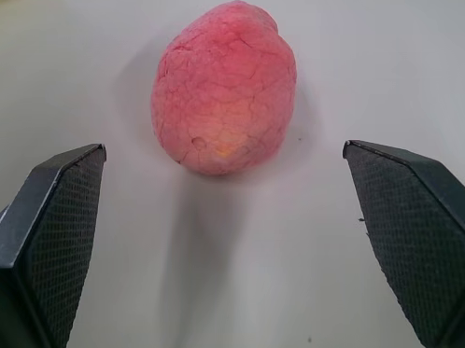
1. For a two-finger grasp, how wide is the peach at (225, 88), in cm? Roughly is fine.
Probably around 6 cm.
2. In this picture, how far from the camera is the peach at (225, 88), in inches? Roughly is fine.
The depth is 5 in.
